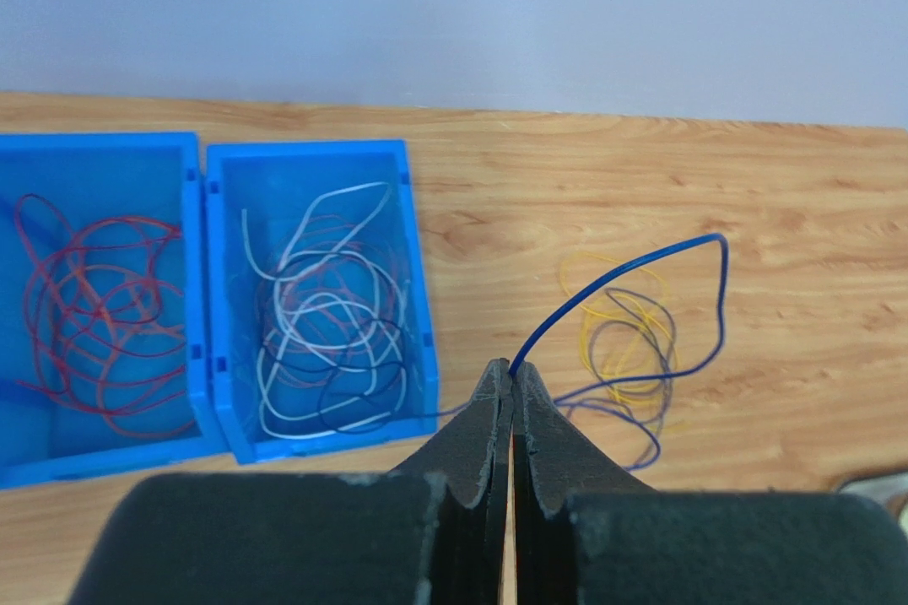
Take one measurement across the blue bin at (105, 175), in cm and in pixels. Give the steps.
True size ~ 24.5 cm
Edges: (92, 134), (97, 475)
Size in the image = sqrt((97 - 92)**2 + (475 - 134)**2) = 341 px
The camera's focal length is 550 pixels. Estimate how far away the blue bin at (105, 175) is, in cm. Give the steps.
Distance = focal length * true size / size in the image = 550 * 24.5 / 341 = 39.5 cm
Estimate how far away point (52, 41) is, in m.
0.452
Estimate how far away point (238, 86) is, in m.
0.530
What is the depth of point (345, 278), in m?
0.519
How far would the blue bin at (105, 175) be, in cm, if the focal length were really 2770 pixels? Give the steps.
Distance = focal length * true size / size in the image = 2770 * 24.5 / 341 = 199.0 cm
